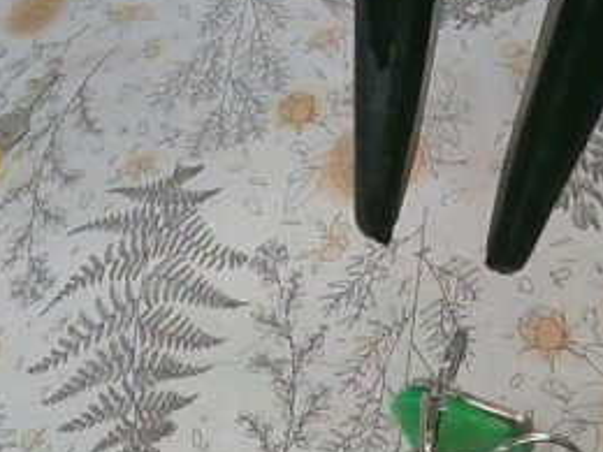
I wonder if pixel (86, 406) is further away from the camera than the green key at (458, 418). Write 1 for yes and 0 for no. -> 1
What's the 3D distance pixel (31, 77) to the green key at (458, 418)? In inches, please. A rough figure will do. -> 17in
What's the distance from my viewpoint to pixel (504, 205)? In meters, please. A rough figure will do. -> It's roughly 0.11m from the lens.
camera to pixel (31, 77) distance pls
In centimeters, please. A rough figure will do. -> 53cm, roughly.
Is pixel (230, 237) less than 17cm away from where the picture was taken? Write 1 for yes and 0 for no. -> 0
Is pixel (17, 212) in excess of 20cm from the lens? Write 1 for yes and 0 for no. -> 1
